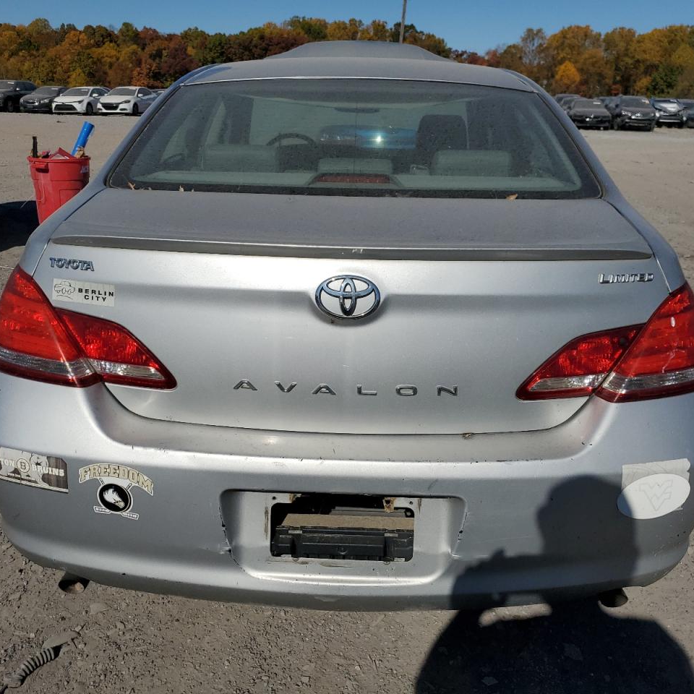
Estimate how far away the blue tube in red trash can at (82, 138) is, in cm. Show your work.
Edges: (89, 121), (74, 155)
True size ≈ 34.2 cm
Size in pixels = √((89 - 74)² + (155 - 121)²) = 37 px
Focal length ≈ 770 px
Depth = focal length × true size / size in pixels = 770 × 34.2 / 37 = 711.7 cm
